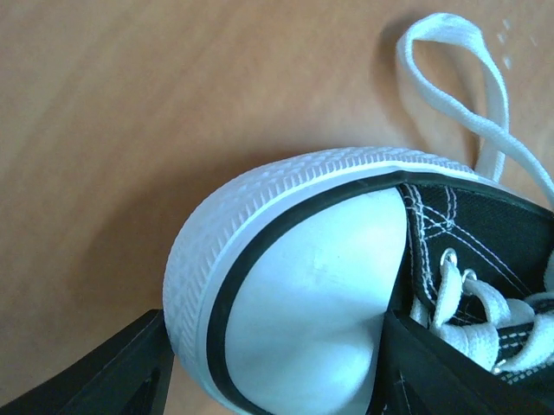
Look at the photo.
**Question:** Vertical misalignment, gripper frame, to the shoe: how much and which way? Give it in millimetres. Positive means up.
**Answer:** +28

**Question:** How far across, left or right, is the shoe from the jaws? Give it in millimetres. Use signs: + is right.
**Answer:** +3

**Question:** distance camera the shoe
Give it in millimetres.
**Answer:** 76

